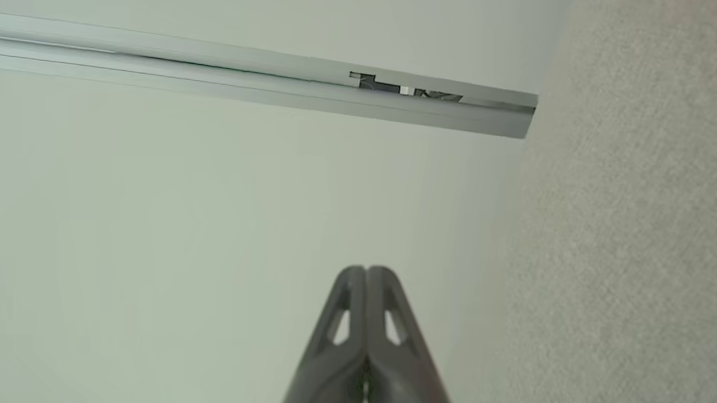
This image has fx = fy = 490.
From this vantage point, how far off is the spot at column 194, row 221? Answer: About 0.79 m.
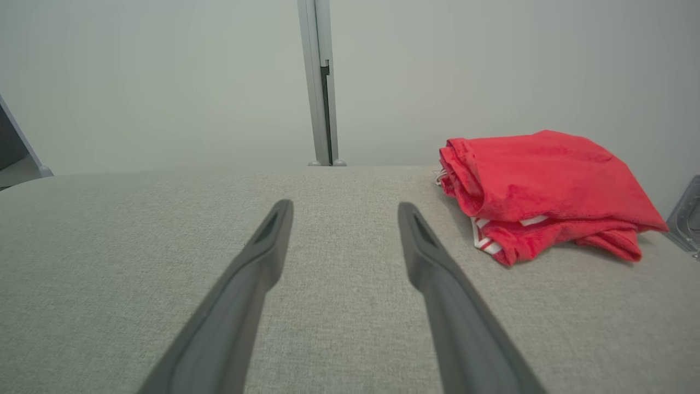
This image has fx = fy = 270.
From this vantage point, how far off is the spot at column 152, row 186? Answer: About 0.43 m.
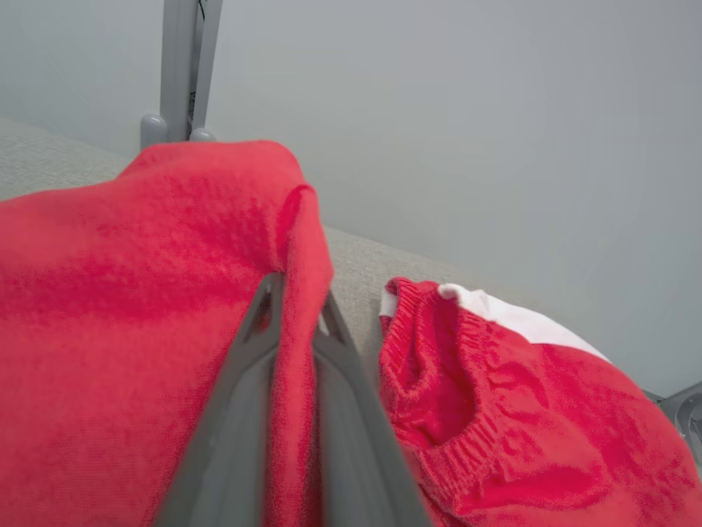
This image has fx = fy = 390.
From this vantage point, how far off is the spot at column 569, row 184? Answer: About 0.57 m.
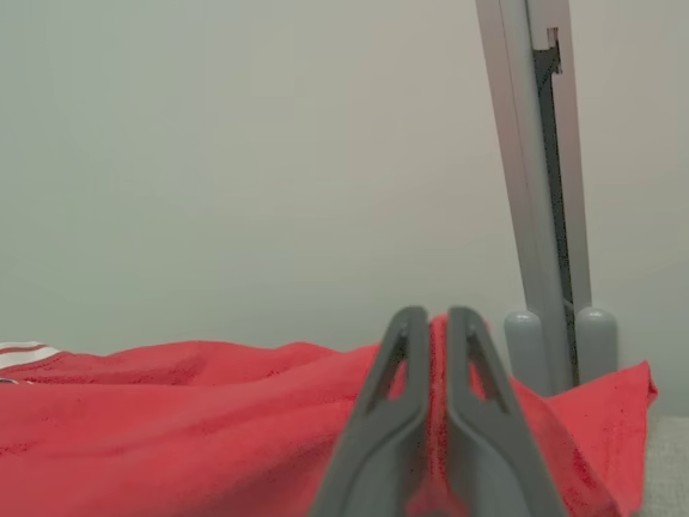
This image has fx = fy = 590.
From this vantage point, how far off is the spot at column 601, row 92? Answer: About 0.45 m.
